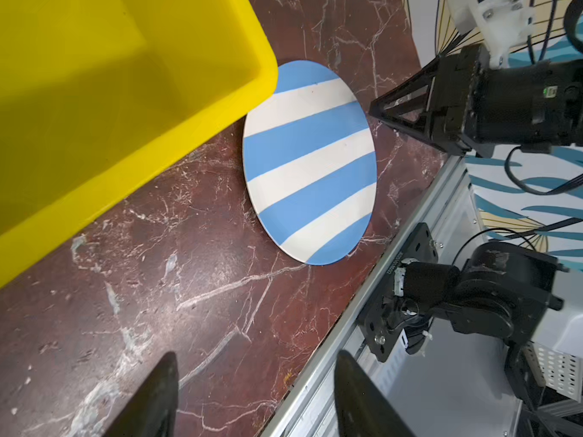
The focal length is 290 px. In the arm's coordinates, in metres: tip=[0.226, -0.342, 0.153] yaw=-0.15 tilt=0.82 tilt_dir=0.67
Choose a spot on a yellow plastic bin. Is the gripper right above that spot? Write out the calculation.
Yellow plastic bin: at (58, 65)
Spot straight below the gripper: (137, 292)
Offset right in the image ~ -0.054 m
Offset up in the image ~ 0.138 m
Image right, in the arm's axes = (cos(yaw), sin(yaw)) = (cos(-0.15), sin(-0.15)) = (0.989, -0.149)
Image up, in the arm's axes = (-sin(yaw), cos(yaw)) = (0.149, 0.989)
Move = offset right * image right + offset up * image up = -0.054 * (0.989, -0.149) + 0.138 * (0.149, 0.989) = (-0.033, 0.145) m
Goal = tip + move = (0.226, -0.342) + (-0.033, 0.145) = (0.193, -0.197) m
Length of the move = sqrt((-0.033)**2 + 0.145**2) = 0.149 m
Lined up (within 0.02 m)? 0.149 >= 0.02, so no
